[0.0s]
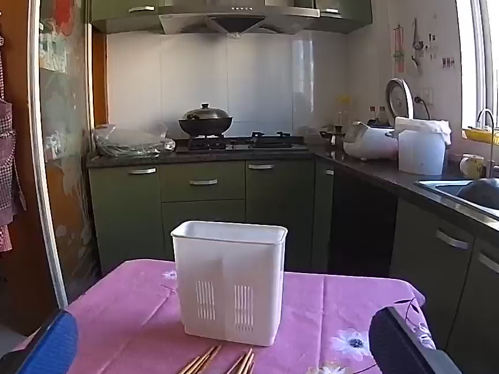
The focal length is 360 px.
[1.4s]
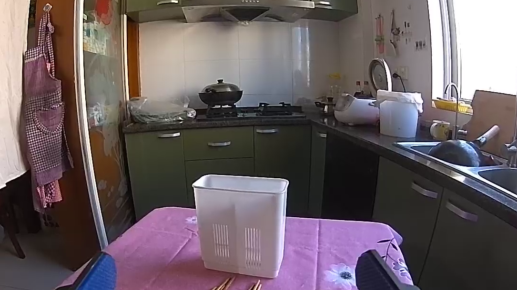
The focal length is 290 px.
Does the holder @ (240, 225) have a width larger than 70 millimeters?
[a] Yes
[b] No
[a]
